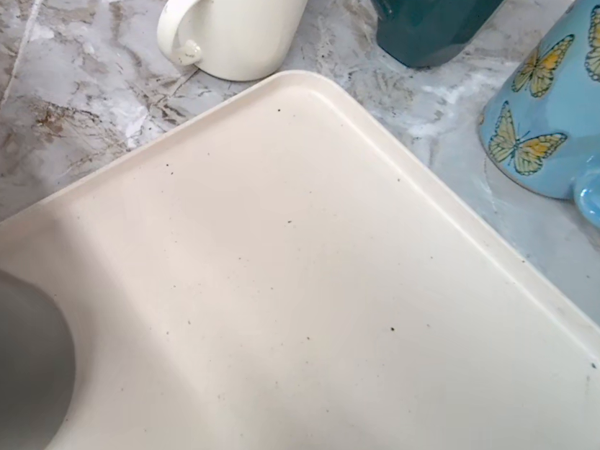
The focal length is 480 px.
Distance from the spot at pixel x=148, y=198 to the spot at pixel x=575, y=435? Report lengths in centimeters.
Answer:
Looks like 24.9cm.
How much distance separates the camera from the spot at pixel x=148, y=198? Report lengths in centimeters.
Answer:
I'd say 27.9cm.
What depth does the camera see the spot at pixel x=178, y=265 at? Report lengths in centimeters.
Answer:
Somewhere near 26.7cm.
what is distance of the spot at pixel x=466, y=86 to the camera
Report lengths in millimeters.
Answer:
Maybe 418mm.
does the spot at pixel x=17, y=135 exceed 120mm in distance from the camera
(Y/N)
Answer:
Y
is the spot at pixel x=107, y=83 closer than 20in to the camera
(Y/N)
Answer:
Y
